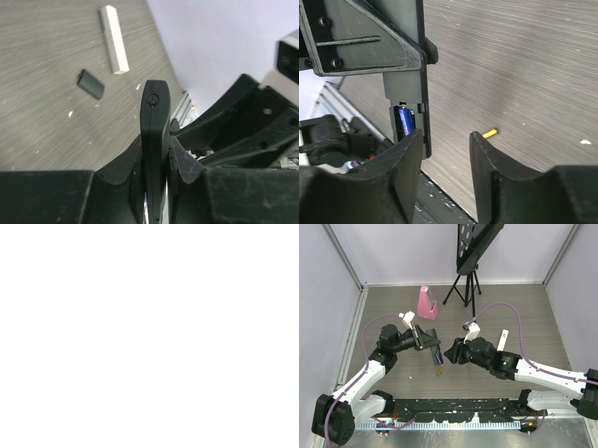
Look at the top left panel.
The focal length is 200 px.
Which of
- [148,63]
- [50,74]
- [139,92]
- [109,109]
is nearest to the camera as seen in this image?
[50,74]

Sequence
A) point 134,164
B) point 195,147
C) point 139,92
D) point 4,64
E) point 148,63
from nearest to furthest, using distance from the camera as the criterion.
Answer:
1. point 134,164
2. point 195,147
3. point 4,64
4. point 139,92
5. point 148,63

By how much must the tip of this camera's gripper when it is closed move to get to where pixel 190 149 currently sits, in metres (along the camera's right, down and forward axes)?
(0.044, 0.026, 0.086)

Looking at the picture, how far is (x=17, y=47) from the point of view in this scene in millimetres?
296

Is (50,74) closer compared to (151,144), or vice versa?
(151,144)

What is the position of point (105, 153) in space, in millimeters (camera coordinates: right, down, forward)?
(-84, 81, 393)

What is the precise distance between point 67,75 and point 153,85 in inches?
11.97

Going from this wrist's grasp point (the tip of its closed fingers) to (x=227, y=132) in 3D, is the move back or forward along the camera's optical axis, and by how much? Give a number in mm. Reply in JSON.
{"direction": "forward", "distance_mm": 81}

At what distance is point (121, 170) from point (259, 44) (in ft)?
2.455

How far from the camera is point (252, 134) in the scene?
0.614 feet

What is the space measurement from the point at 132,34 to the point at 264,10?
1.412ft

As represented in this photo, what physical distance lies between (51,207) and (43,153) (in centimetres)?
29.9

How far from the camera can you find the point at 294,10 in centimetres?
59.1

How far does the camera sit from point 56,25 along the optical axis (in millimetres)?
360

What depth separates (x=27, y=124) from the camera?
0.283 m

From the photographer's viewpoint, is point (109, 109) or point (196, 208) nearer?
point (196, 208)

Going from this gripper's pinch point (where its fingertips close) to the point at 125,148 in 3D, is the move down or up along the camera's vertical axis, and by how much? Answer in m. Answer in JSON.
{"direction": "down", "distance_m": 0.062}

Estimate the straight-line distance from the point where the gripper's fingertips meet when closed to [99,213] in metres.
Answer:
0.108

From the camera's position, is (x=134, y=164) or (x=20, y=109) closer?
(x=134, y=164)

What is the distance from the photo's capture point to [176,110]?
0.722 metres

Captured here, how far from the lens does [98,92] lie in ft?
1.324

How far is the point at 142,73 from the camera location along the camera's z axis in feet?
1.887

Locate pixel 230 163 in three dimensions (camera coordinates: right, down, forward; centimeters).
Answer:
(7.7, 4.9, 18.9)

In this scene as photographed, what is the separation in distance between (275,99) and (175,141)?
13.9 centimetres

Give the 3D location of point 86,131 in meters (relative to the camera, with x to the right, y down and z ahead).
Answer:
(-0.112, 0.035, 0.365)

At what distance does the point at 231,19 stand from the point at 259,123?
58.5 centimetres

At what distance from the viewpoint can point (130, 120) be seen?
484mm
